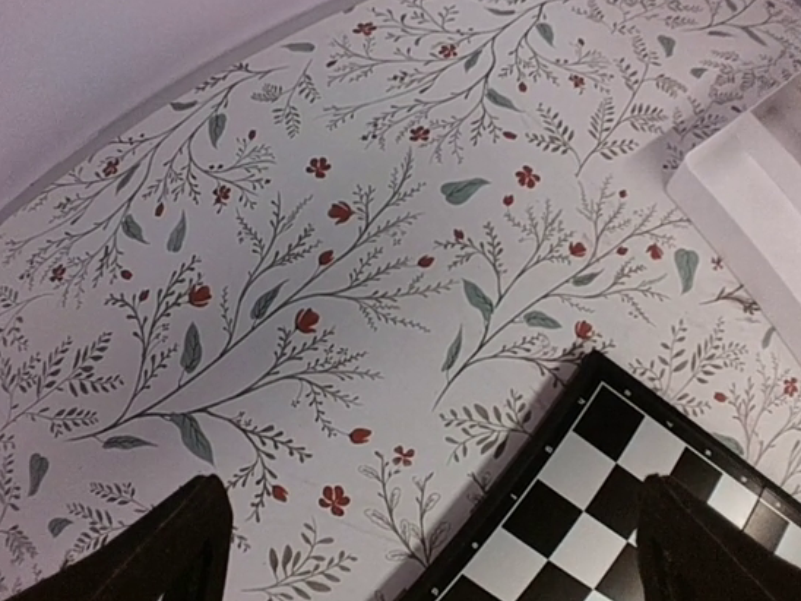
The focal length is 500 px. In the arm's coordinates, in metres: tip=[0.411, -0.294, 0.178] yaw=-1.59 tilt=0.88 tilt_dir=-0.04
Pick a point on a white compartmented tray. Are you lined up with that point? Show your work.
White compartmented tray: at (772, 187)
Spot straight below the gripper: (424, 488)
Offset right in the image ≈ 0.275 m
Offset up in the image ≈ 0.197 m
Image right, in the arm's axes = (cos(yaw), sin(yaw)) = (cos(-1.59), sin(-1.59)) = (-0.019, -1.000)
Image up, in the arm's axes = (-sin(yaw), cos(yaw)) = (1.000, -0.019)
Move = offset right × image right + offset up × image up = 0.275 × (-0.019, -1.000) + 0.197 × (1.000, -0.019) = (0.192, -0.279) m
Goal = tip + move = (0.411, -0.294) + (0.192, -0.279) = (0.603, -0.573) m
Length of the move = √(0.192² + (-0.279)²) = 0.339 m
Lined up (within 0.02 m)? 0.339 ≥ 0.02, so no
